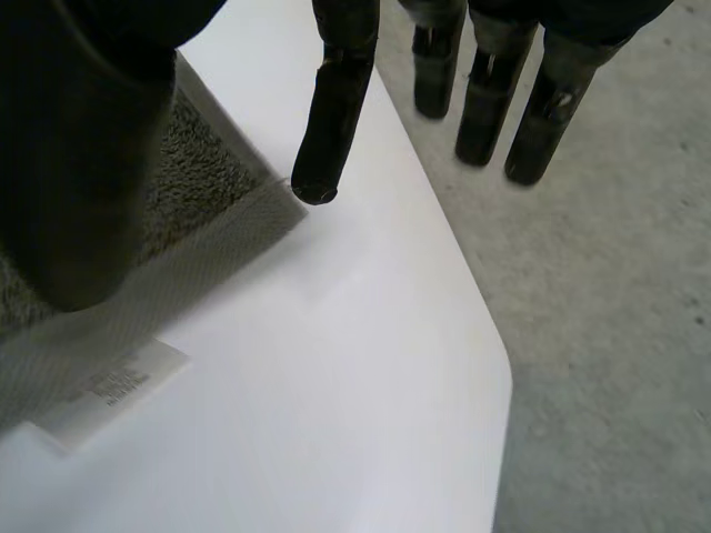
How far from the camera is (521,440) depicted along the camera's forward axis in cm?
61.0

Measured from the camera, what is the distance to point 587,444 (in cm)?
57.4

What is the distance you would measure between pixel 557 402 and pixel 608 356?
9.3cm

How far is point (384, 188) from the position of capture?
1.317ft

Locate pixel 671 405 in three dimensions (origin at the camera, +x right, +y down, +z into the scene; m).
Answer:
(0.380, 0.170, 0.515)

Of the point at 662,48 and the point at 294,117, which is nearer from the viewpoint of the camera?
the point at 294,117

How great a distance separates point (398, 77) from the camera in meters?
0.510

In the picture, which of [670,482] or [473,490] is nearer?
[473,490]

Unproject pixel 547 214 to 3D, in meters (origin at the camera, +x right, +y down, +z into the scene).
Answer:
(0.223, -0.055, 0.498)

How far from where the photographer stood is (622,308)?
50.0cm

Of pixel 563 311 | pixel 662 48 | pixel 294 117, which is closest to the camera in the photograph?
pixel 294 117

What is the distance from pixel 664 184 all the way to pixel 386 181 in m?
0.290

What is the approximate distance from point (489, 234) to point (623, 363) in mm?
222

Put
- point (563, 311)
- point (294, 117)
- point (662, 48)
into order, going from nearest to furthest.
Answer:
1. point (294, 117)
2. point (662, 48)
3. point (563, 311)

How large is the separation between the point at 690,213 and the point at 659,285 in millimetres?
83

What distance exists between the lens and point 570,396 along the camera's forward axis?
561 mm

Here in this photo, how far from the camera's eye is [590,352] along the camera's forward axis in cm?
53.2

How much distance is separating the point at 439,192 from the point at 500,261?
0.371ft

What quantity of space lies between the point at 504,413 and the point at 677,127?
33.8 centimetres

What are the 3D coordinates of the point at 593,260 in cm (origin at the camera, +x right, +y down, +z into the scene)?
(27.6, -0.3, 49.5)

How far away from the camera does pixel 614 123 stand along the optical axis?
442mm

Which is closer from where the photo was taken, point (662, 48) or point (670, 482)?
point (662, 48)

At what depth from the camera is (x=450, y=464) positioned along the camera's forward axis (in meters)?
0.333
